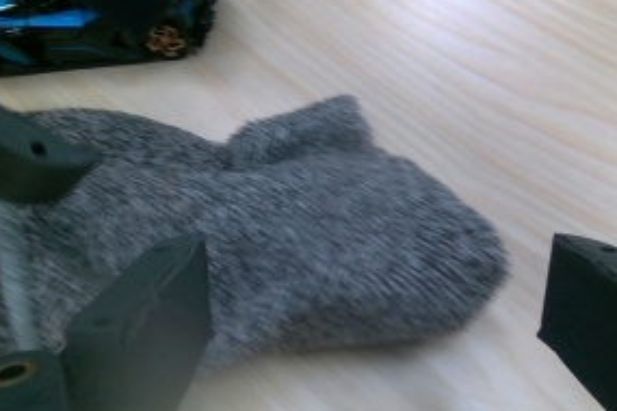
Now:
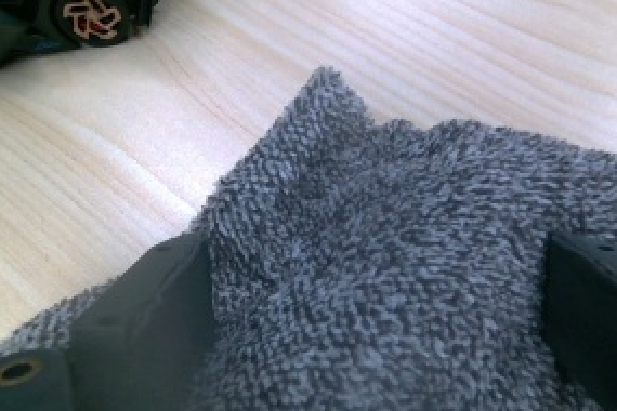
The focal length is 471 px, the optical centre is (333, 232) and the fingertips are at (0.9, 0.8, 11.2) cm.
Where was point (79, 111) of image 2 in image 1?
[140, 104]
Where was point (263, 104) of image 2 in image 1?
[268, 110]
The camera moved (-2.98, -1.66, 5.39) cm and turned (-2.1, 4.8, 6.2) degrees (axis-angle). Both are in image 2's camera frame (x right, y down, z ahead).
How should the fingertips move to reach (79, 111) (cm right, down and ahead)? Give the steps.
In image 1: (140, 104)
Lens distortion: small
Corrected for the turn = (140, 104) rotated by (2.1, -4.8, -6.2) degrees = (75, 105)
Parallax in y = 105 - 111 = -6 px, too small to triangulate
Estimated depth: about 14.6 cm
Right of the camera = (x - centre x) * depth / focal length = (79 - 333) * 14.6 / 471 = -7.9 cm
Down from the camera = (y - centre y) * depth / focal length = (111 - 232) * 14.6 / 471 = -3.8 cm
From the fingertips = (right, down, depth) - fingertips = (-7.9, -3.8, 14.6) - (0.9, 0.8, 11.2) = (-8.8, -4.6, 3.4) cm
Between the fingers? no
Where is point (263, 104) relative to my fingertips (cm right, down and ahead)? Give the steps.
In image 1: (268, 110)
Lens distortion: small
Corrected for the turn = (268, 110) rotated by (2.1, -4.8, -6.2) degrees = (212, 99)
Parallax in x = 212 - 263 = -51 px
Pixels from centre = 212 - 333 = -121 px
Depth = (focal length * move right - pixels from centre * move ahead) / parallax = (471 * (-2.98) - (-121) * 5.39) / (-51) = (-1403.58 - (-652.19)) / (-51) = -751.39 / (-51) = 14.7 cm
Right of the camera = (x - centre x) * depth / focal length = (263 - 333) * 14.7 / 471 = -2.2 cm
Down from the camera = (y - centre y) * depth / focal length = (104 - 232) * 14.7 / 471 = -4.0 cm
From the fingertips = (right, down, depth) - fingertips = (-2.2, -4.0, 14.7) - (0.9, 0.8, 11.2) = (-3.1, -4.8, 3.5) cm
Between the fingers? no
